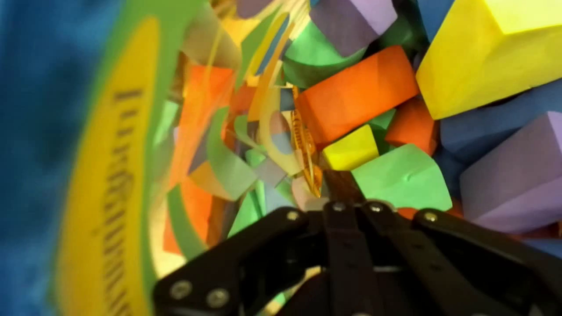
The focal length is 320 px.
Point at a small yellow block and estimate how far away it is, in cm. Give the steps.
Location: (354, 150)
Opposite edges: (328, 163), (374, 139)
Span in the image = √((374 − 328)² + (163 − 139)²) = 52 px
Real span ≈ 3.8 cm
Distance from the camera = focal length × real span ÷ span in the image = 320 × 3.8 ÷ 52 = 23.4 cm
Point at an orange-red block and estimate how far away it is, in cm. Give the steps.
Location: (375, 84)
Opposite edges: (305, 123), (410, 65)
Span in the image = √((410 − 305)² + (123 − 65)²) = 120 px
Real span ≈ 8.0 cm
Distance from the camera = focal length × real span ÷ span in the image = 320 × 8.0 ÷ 120 = 21.3 cm
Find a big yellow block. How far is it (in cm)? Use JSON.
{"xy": [492, 57], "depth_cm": 15.0}
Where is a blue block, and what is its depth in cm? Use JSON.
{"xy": [475, 130], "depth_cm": 20.7}
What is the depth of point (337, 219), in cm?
11.7
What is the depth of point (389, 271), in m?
0.095
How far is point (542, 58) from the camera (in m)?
0.158
